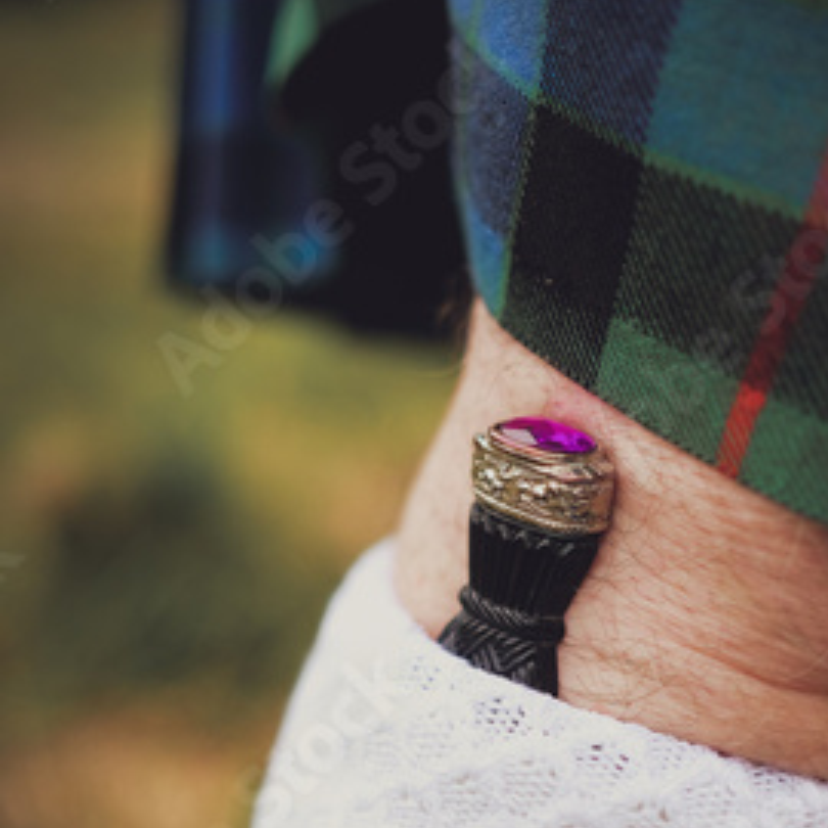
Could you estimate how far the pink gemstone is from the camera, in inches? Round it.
roughly 13 in
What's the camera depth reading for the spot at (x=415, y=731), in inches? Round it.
roughly 13 in
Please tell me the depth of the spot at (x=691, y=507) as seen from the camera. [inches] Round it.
roughly 12 in
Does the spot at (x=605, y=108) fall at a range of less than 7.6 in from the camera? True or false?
false
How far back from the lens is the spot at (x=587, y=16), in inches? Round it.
roughly 12 in
